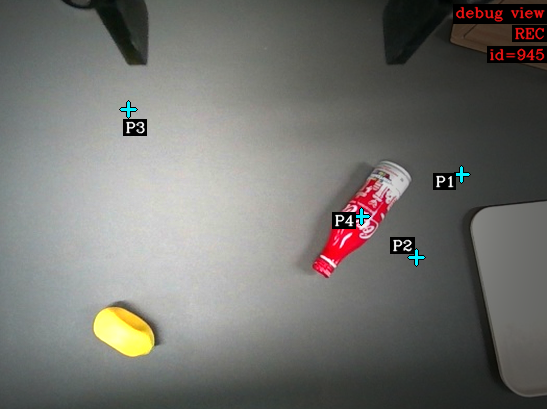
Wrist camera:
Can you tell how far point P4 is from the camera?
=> The depth is 557 mm.
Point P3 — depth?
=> The depth is 601 mm.
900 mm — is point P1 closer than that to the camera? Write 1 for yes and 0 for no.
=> 1
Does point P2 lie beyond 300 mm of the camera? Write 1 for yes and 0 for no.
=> 1
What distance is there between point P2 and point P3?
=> Roughly 488 mm.
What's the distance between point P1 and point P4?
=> The distance is about 194 mm.
